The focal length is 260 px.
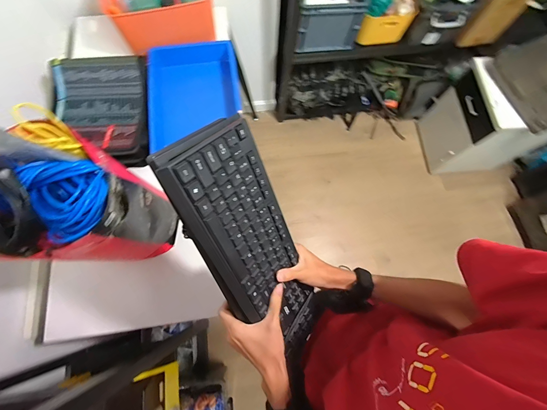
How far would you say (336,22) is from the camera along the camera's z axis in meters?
1.129

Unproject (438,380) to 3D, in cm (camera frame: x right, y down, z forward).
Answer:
(15.7, 16.7, 25.0)

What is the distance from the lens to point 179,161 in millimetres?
285

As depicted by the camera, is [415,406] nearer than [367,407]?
Yes

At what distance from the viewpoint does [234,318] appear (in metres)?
0.419

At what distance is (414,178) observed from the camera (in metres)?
1.741

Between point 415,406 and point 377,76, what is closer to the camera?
point 415,406

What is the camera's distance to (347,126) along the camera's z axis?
1.770 metres

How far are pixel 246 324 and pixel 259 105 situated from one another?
1494 mm

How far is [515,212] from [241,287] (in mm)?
1976

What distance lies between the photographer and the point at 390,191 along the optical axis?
174.7cm

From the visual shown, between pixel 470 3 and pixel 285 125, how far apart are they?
1.040 meters

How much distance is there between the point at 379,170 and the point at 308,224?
0.645 m

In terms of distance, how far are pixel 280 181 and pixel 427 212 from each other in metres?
0.991

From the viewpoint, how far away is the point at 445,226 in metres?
1.694

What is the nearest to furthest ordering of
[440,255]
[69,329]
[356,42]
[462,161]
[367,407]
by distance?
[367,407]
[69,329]
[356,42]
[462,161]
[440,255]

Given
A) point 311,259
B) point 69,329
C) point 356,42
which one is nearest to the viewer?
point 311,259

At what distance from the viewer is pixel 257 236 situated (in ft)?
1.253

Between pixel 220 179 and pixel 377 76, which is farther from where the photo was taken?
pixel 377 76

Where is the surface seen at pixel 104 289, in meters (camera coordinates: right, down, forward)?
(-0.494, 0.247, 0.767)

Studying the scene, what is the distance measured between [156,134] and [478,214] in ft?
6.220

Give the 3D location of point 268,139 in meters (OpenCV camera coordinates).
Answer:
(-0.034, -0.424, 1.707)

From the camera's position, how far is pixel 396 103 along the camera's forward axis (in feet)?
5.590
